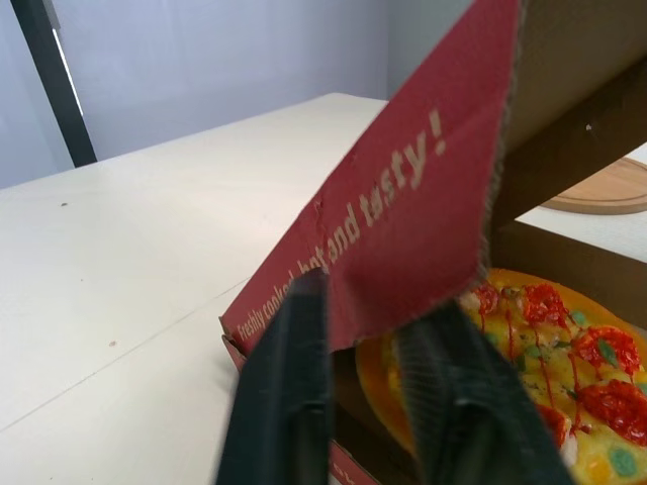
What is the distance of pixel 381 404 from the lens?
0.200 meters

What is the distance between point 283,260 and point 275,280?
0.013m

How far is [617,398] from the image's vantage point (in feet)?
0.577

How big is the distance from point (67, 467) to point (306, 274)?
0.185 metres

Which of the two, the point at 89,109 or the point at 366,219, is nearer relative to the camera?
the point at 366,219

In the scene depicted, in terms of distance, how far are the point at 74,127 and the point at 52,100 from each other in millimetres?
56

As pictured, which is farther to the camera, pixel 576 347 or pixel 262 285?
pixel 576 347

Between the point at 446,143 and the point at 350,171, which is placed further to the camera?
the point at 350,171

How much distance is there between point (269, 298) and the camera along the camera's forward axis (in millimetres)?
154

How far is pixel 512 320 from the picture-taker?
0.225 m

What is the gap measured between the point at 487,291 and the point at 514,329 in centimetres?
2.8

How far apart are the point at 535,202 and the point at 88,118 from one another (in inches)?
31.89

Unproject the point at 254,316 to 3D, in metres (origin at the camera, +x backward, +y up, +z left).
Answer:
(-0.174, -0.032, 0.031)

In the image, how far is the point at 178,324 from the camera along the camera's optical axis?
0.281m

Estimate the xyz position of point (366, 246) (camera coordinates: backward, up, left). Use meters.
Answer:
(-0.088, -0.001, -0.009)

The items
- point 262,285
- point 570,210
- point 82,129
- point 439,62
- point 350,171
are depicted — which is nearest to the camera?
point 439,62

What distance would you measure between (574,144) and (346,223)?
0.173 m

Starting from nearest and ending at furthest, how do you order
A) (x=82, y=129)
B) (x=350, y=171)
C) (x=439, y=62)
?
1. (x=439, y=62)
2. (x=350, y=171)
3. (x=82, y=129)

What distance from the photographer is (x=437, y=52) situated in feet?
0.216

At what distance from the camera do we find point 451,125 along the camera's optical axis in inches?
2.58

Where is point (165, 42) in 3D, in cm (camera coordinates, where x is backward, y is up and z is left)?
(-82.4, 41.7, 33.1)

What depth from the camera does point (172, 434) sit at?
0.207 meters

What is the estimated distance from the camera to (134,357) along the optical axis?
25.7 cm
